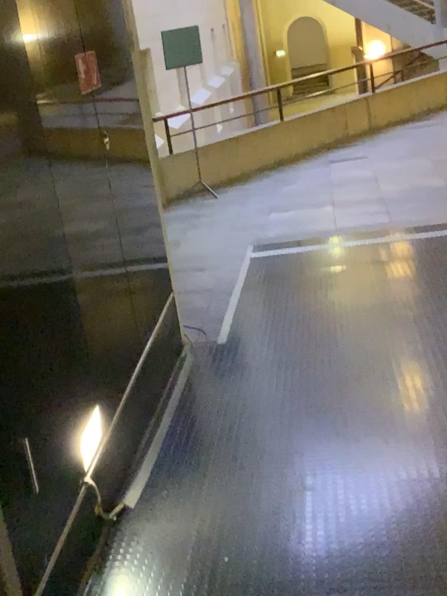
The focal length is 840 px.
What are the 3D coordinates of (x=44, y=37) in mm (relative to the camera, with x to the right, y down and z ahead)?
(-683, -993, 3107)

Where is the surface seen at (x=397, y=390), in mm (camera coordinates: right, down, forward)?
(725, 384, 3631)

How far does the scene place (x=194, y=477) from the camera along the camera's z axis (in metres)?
3.14

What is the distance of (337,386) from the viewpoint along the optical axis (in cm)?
375

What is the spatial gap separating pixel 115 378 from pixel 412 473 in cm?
115

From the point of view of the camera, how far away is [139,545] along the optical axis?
275cm

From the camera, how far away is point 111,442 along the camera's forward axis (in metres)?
3.23

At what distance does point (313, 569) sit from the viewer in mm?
2522

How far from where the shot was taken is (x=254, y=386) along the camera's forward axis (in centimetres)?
389

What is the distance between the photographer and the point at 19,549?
2338 millimetres

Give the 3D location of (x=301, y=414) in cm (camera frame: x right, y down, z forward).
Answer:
(32, 48, 354)

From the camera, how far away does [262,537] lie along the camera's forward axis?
2712mm

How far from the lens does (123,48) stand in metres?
4.11
